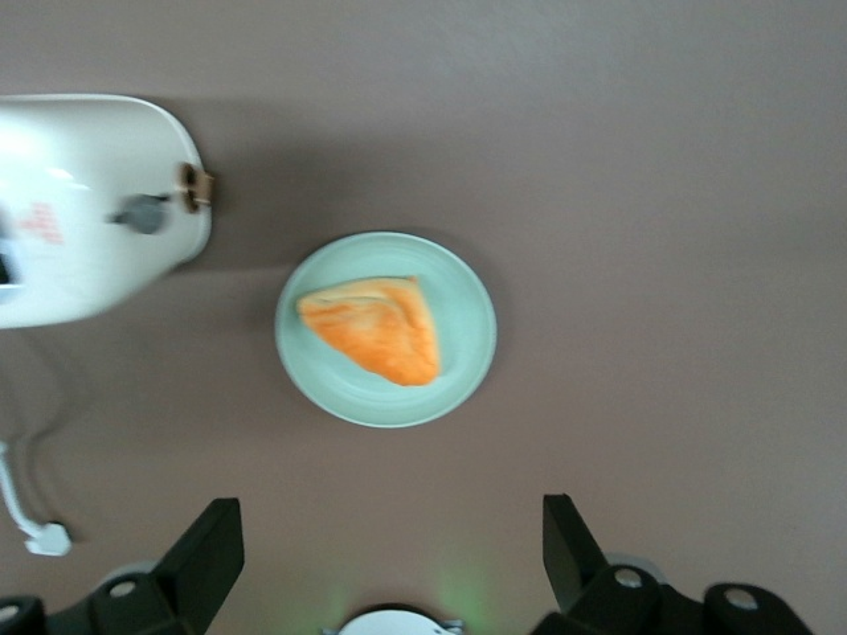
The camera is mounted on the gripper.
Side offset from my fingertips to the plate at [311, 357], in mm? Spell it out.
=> One hundred five millimetres to the left.
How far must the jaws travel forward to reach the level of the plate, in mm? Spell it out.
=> Three hundred thirty-five millimetres.
